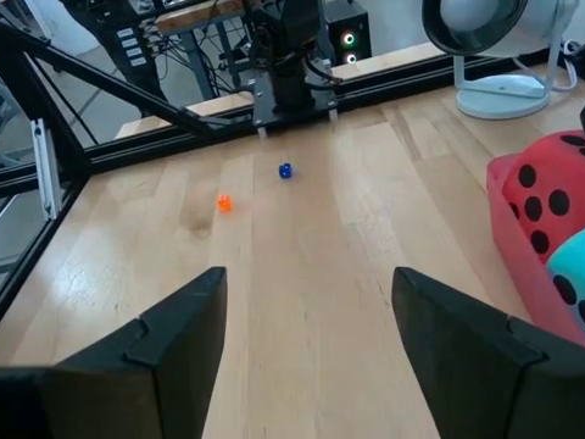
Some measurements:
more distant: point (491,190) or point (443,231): point (443,231)
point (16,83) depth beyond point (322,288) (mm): 183
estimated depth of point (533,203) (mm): 274
